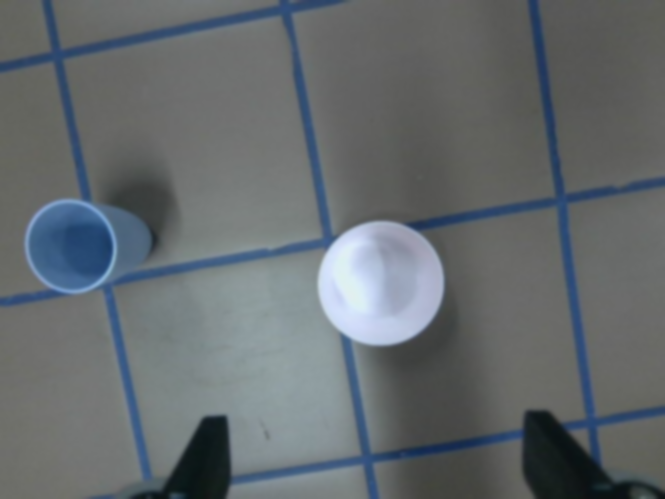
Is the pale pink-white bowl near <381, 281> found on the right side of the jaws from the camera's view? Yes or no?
yes

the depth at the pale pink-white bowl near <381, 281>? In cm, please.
50.2 centimeters or so.

